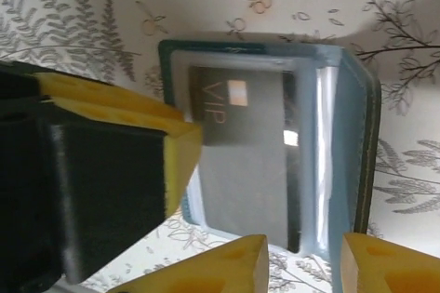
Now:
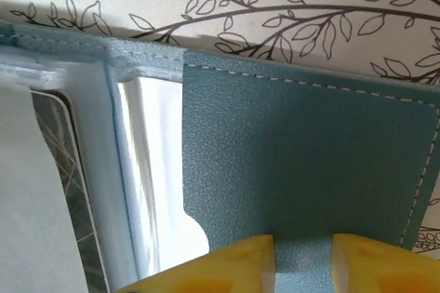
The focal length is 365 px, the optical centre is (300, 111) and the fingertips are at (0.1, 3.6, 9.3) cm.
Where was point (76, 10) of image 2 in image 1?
[319, 38]
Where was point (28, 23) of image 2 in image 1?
[284, 42]
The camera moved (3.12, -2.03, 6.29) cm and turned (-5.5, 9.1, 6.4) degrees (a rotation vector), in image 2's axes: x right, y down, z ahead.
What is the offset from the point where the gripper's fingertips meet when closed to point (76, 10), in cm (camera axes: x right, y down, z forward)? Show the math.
Match in image 1: (319, 38)
Lens distortion: small
With the camera's turn undone = (319, 38) rotated by (5.5, -9.1, -6.4) degrees = (250, 2)
Parallax in x = 250 − 76 = 174 px
Pixels from centre = 250 − 300 = -50 px
Depth = (focal length × move right − pixels from centre × move ahead) / parallax = (365 × 3.12 − (-50) × 6.29) / 174 = (1138.8 − (-314.5)) / 174 = 1453.3 / 174 = 8.4 cm
Right of the camera = (x − centre x) × depth / focal length = (76 − 300) × 8.4 / 365 = -5.2 cm
Down from the camera = (y − centre y) × depth / focal length = (10 − 111) × 8.4 / 365 = -2.3 cm
Offset = (right, down, depth) − fingertips = (-5.2, -2.3, 8.4) − (0.1, 3.6, 9.3) = (-5.3, -5.9, -0.9) cm
Between the fingers? no
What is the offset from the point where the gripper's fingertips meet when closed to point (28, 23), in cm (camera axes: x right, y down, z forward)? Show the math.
Match in image 1: (284, 42)
Lens distortion: small
With the camera's turn undone = (284, 42) rotated by (5.5, -9.1, -6.4) degrees = (214, 9)
Parallax in x = 214 − 28 = 186 px
Pixels from centre = 214 − 300 = -86 px
Depth = (focal length × move right − pixels from centre × move ahead) / parallax = (365 × 3.12 − (-86) × 6.29) / 186 = (1138.8 − (-540.94)) / 186 = 1679.74 / 186 = 9.0 cm
Right of the camera = (x − centre x) × depth / focal length = (28 − 300) × 9.0 / 365 = -6.7 cm
Down from the camera = (y − centre y) × depth / focal length = (23 − 111) × 9.0 / 365 = -2.2 cm
Offset = (right, down, depth) − fingertips = (-6.7, -2.2, 9.0) − (0.1, 3.6, 9.3) = (-6.8, -5.8, -0.3) cm
Between the fingers? no
